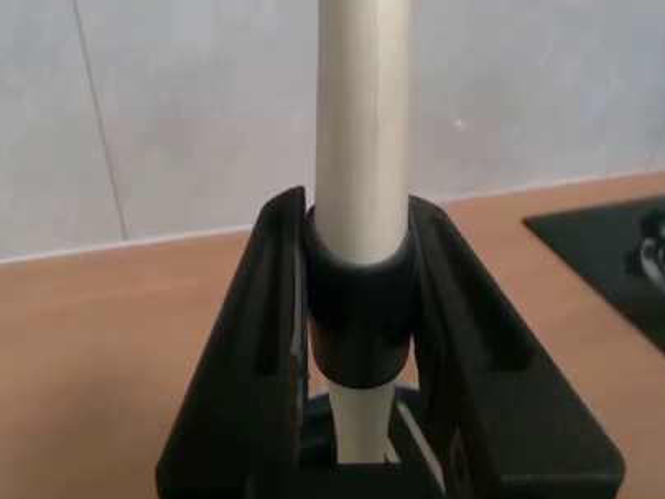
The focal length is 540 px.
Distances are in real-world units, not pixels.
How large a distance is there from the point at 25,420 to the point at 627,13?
0.853 m

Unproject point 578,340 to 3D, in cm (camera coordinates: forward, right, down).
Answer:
(58.4, 26.5, 9.8)

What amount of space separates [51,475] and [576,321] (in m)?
0.538

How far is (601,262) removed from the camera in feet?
2.277

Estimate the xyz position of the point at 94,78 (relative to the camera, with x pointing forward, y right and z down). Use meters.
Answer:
(0.547, -0.252, -0.181)

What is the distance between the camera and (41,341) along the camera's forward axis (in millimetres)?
504

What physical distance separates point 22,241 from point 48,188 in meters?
0.081

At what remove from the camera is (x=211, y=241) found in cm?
66.8

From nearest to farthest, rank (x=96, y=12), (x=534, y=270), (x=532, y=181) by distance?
(x=96, y=12), (x=534, y=270), (x=532, y=181)

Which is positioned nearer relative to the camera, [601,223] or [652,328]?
[652,328]

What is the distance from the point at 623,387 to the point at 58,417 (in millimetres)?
526

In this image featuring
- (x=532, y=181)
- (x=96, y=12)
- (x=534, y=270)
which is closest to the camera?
(x=96, y=12)

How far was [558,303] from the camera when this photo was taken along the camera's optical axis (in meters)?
0.631

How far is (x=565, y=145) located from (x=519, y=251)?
241mm

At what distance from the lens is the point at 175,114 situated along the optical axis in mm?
598

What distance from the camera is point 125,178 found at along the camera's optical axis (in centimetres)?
62.5

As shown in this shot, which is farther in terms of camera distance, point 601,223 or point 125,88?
point 601,223

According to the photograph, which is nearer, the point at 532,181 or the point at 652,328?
the point at 652,328

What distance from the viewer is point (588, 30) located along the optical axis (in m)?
0.715

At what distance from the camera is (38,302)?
1.794ft

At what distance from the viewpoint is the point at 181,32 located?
1.802 ft

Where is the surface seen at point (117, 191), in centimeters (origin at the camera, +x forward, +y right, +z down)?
(63.1, -26.0, -7.0)

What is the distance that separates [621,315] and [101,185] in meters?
0.623
